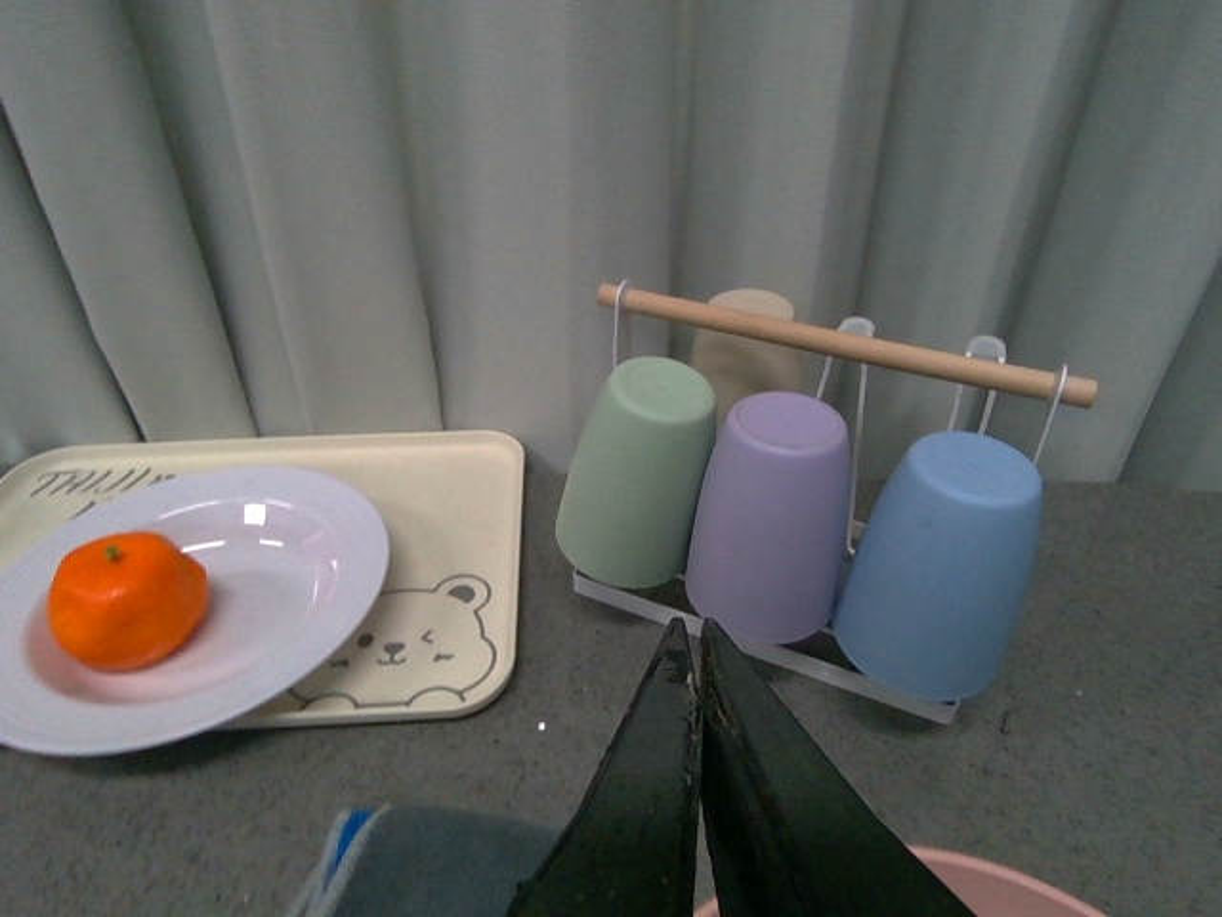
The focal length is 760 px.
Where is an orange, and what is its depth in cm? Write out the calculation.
Position in the image: (128, 597)
Edges: (127, 533), (127, 669)
Span in pixels = 669 - 533 = 136 px
True span ≈ 7.4 cm
Depth = focal length * true span / span in pixels = 760 * 7.4 / 136 = 41.4 cm
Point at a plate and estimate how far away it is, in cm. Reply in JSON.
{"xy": [291, 543], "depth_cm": 50.3}
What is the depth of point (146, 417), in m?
0.574
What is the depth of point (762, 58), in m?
0.445
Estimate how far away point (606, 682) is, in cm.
42.3
